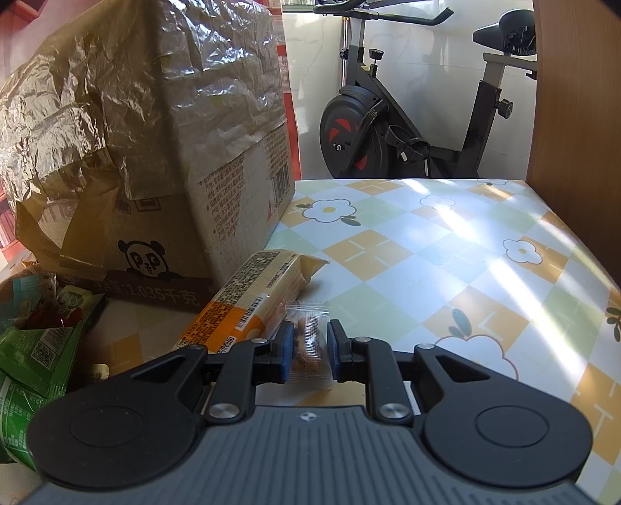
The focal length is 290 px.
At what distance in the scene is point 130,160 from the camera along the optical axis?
129 mm

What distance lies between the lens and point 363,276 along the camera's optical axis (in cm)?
21.0

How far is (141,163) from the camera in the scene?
129 millimetres

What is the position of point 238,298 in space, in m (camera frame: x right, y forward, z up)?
(-0.040, 0.162, -0.023)

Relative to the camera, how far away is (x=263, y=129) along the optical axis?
8.91 inches

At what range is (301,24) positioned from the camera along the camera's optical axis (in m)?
1.05

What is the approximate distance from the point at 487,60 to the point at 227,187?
2.481 ft

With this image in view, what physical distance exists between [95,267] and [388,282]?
188mm

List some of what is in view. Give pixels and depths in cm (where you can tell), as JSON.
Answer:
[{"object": "long orange-and-cream biscuit pack", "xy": [252, 307], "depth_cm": 15.4}, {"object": "exercise bike", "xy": [408, 128]}, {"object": "small clear candy packet", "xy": [309, 342]}]

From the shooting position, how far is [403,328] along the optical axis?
0.16 m

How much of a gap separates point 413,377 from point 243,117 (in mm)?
192

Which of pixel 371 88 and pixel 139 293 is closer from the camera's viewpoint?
pixel 139 293

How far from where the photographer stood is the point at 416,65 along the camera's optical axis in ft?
3.21

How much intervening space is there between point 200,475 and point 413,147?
0.80 meters

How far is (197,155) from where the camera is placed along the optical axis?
0.14m

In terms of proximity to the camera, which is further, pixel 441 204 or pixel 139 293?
pixel 441 204

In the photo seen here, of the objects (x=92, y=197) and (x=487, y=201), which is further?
(x=487, y=201)

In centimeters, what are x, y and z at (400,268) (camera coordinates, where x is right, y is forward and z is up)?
(6.9, 21.1, -0.8)
